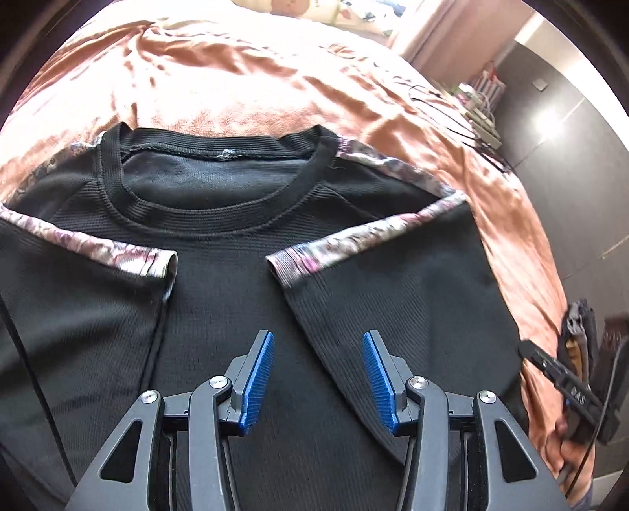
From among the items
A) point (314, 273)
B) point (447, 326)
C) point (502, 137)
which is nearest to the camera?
point (314, 273)

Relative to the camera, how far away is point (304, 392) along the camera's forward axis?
0.406ft

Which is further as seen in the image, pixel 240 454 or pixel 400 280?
pixel 400 280

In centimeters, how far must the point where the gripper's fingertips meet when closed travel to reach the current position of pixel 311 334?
0.9

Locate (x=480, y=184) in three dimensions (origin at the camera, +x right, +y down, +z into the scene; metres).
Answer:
(0.254, -0.137, 0.293)

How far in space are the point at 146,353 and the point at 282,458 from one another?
0.305ft

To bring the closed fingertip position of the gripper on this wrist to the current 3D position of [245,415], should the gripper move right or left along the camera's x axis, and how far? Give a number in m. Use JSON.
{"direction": "left", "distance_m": 0.022}

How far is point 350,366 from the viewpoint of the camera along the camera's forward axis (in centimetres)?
13.8

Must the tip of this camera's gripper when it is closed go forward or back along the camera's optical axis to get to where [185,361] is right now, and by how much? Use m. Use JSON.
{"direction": "back", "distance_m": 0.021}

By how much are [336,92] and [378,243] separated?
0.655 feet

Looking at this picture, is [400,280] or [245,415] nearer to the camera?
[245,415]

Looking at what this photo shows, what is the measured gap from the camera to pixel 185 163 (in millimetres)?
149

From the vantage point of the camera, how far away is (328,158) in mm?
189

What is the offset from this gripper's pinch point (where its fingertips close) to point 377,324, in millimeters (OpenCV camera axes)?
(42, -1, 25)

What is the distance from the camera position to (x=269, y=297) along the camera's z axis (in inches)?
5.61

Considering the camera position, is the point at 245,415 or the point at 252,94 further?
the point at 252,94

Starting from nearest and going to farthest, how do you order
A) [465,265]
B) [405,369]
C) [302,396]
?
[405,369] < [302,396] < [465,265]

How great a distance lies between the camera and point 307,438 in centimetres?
11.2

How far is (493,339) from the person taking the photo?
18.6 cm

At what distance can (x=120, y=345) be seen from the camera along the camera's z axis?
3.85 inches

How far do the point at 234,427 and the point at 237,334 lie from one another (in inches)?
2.68

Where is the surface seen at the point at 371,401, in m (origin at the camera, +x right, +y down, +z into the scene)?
(0.034, 0.079, 0.132)

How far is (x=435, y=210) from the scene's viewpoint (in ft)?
0.69

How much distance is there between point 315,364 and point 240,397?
0.07 metres

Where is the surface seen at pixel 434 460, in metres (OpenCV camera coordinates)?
(0.030, 0.048, 0.042)

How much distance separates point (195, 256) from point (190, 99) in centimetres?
17.2

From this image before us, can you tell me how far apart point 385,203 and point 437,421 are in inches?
7.25
